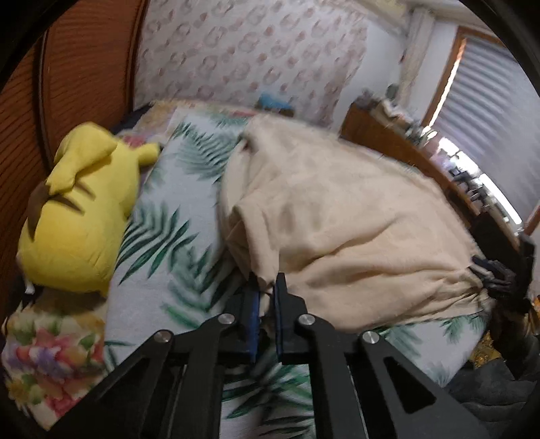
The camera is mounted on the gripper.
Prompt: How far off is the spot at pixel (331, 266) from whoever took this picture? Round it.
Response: Approximately 14 cm

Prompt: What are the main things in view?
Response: A bed, cloth, a yellow plush-like object, a window and gripper fingers

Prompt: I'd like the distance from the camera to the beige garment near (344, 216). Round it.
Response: Approximately 19 cm

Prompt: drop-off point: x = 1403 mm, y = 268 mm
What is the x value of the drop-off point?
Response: The drop-off point's x value is 1403 mm.

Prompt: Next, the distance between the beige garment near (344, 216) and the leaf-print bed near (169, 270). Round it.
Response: Approximately 16 cm

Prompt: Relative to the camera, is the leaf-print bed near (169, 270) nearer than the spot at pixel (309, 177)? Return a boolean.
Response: True

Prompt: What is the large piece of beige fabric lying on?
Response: The leaf-print bed

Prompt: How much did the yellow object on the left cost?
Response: The photo can't tell us what it cost.

